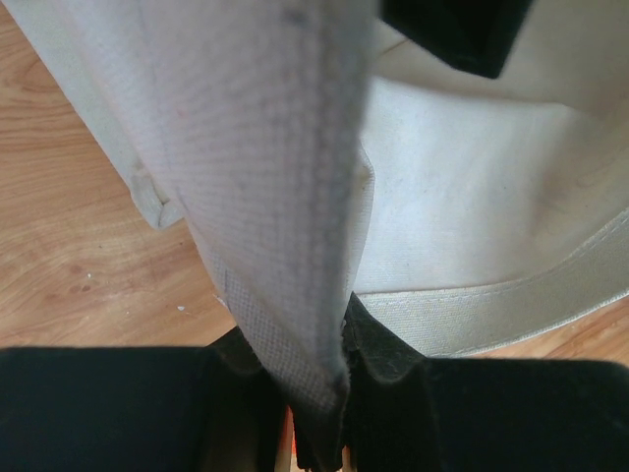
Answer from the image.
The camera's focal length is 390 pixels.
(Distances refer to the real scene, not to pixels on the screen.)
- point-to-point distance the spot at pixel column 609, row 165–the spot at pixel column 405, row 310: 108mm
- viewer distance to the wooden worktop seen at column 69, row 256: 202mm
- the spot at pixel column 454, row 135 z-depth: 168mm
